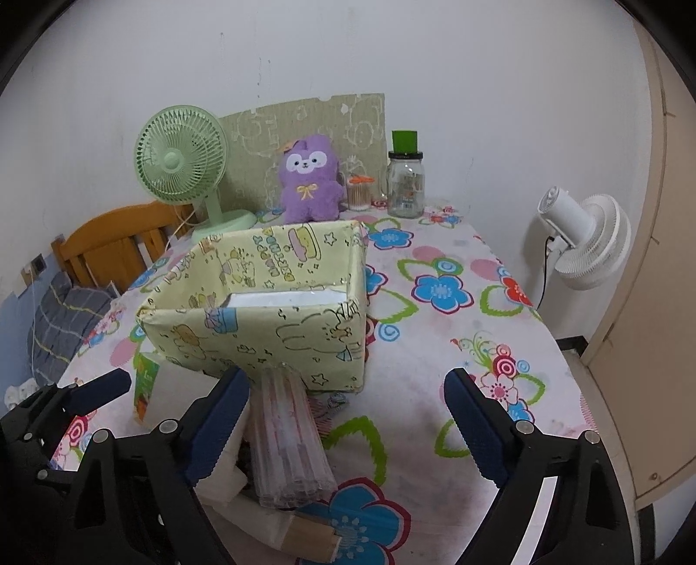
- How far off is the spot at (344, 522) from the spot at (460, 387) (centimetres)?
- 13.4cm
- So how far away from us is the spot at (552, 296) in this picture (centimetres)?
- 82.6cm
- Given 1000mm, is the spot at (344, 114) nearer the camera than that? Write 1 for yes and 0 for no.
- 1
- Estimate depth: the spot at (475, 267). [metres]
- 0.373m
